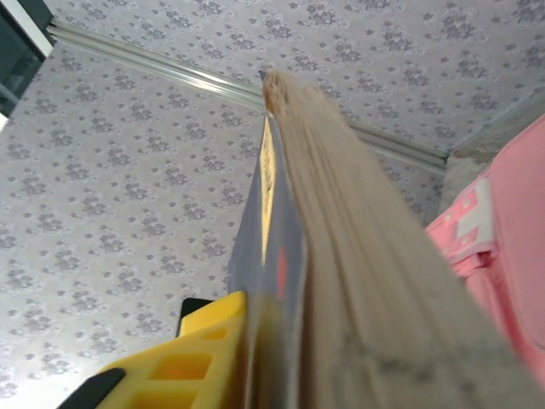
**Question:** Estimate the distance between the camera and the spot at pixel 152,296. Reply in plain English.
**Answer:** 0.643 meters from the camera.

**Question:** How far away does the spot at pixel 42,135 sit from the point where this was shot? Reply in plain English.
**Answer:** About 0.704 meters from the camera.

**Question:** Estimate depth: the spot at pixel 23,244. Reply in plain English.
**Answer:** Around 0.642 meters.

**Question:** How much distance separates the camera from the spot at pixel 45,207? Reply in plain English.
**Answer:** Looks like 0.665 meters.

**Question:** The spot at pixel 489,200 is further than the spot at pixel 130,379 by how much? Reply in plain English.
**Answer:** Around 0.296 meters, I think.

